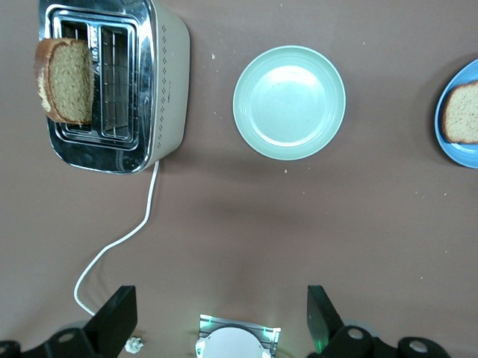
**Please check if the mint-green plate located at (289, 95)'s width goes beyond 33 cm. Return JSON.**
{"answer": false}

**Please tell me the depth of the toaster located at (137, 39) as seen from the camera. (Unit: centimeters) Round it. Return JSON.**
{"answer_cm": 36}

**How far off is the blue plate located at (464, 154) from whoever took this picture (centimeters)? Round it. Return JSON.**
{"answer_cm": 52}

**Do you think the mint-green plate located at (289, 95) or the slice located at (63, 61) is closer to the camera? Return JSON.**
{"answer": "slice"}

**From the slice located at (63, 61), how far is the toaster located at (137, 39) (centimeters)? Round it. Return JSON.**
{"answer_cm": 9}

